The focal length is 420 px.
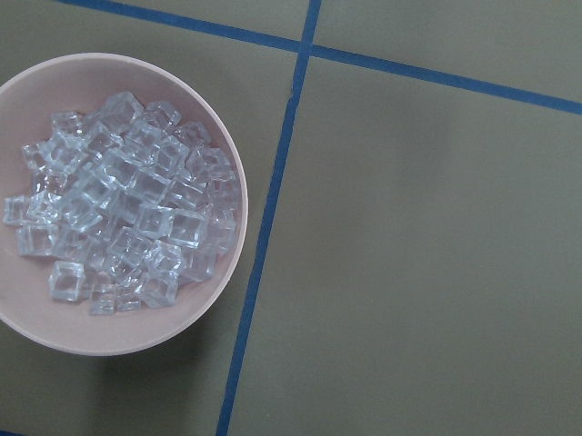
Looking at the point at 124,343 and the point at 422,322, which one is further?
the point at 422,322

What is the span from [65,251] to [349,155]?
247 mm

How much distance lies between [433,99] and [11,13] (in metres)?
0.382

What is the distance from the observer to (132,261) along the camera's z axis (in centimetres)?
32.9

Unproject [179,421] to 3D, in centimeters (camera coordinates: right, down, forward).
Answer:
(-10.2, 18.7, 38.2)

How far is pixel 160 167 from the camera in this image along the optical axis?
322 mm

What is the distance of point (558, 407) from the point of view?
384 mm

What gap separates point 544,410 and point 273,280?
276 millimetres

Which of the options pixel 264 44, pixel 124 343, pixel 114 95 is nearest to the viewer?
pixel 124 343

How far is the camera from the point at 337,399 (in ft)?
1.257

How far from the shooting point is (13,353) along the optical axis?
0.379m

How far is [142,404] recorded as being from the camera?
1.251ft

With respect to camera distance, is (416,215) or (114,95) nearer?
(114,95)

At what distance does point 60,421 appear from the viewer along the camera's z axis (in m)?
0.382

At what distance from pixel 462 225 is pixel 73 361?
14.64 inches

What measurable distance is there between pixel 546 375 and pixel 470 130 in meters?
0.235

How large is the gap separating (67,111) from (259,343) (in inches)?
9.88

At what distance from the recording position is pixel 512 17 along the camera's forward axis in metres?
0.370

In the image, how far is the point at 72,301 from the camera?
0.328 meters

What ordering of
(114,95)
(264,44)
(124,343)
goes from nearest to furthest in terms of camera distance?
(124,343) → (114,95) → (264,44)

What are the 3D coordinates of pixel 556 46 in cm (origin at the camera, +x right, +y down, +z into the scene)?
(23.5, -15.1, 37.1)

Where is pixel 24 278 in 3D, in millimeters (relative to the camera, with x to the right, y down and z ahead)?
(-206, 47, 322)

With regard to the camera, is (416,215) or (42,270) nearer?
(42,270)
